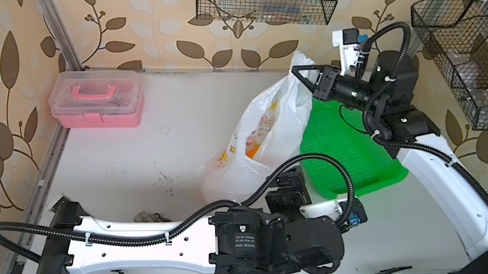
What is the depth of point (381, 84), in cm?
56.9
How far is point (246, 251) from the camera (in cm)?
40.8
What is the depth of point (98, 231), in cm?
41.5
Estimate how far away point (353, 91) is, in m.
0.626
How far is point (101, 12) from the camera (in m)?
1.085
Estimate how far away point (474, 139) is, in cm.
89.1
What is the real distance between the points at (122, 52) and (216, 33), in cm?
35.5
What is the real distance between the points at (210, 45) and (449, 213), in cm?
87.5
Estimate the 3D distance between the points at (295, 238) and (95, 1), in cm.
94.1
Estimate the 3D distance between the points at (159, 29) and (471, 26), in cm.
89.8
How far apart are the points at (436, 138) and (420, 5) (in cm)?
49.1
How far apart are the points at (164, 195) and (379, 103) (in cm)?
60.7
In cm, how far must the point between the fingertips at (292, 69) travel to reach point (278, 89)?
5.2
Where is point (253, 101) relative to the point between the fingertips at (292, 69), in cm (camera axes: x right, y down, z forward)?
-8.1, 6.9, 2.1
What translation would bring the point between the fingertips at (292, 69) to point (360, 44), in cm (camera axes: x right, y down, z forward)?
11.3, -4.0, -7.6
